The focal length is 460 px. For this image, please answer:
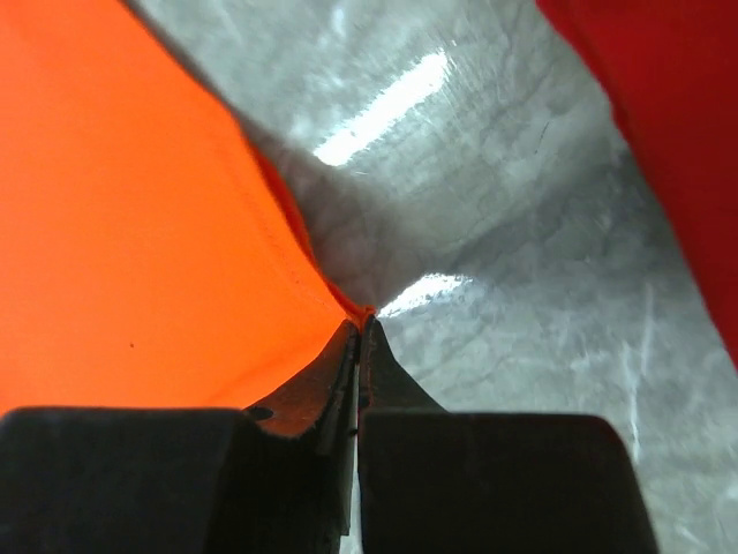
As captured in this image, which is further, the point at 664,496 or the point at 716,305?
the point at 664,496

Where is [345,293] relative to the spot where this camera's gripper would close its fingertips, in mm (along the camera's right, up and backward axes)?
(-8, 11, -30)

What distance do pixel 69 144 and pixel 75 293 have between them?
3.43 inches

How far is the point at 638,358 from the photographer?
0.465 ft

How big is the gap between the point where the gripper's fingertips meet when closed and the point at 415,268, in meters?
0.030

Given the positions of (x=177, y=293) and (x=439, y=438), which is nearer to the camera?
(x=439, y=438)

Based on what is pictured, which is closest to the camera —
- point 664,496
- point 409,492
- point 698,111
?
point 409,492

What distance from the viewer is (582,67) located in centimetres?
11.1

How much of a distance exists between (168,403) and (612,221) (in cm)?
25.1

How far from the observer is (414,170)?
143 mm

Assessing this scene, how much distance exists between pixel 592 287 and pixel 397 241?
0.064m

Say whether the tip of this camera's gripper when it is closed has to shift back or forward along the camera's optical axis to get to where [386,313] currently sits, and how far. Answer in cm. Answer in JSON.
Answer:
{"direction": "forward", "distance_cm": 2.6}

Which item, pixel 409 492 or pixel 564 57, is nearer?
pixel 409 492

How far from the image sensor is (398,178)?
14.6 cm

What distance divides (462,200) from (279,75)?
72 millimetres

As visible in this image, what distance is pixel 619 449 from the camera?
3.2 cm

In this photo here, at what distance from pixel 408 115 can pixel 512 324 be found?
0.252 feet

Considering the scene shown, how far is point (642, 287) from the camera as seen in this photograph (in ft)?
0.429

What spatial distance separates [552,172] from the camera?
0.126 meters

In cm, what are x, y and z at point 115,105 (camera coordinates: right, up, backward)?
(-10.5, 6.8, -18.0)

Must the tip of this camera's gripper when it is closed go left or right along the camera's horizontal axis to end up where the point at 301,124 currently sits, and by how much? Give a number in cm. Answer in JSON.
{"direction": "left", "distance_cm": 2.0}

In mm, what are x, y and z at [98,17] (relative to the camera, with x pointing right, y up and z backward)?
(-101, 93, -163)

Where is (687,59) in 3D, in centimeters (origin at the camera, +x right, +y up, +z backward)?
(6.5, 4.5, -9.5)

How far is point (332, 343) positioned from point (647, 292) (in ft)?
0.302

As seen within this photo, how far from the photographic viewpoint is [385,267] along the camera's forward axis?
0.165m

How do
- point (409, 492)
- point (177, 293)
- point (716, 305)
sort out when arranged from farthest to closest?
point (177, 293) > point (716, 305) > point (409, 492)

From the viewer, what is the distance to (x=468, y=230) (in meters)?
0.145
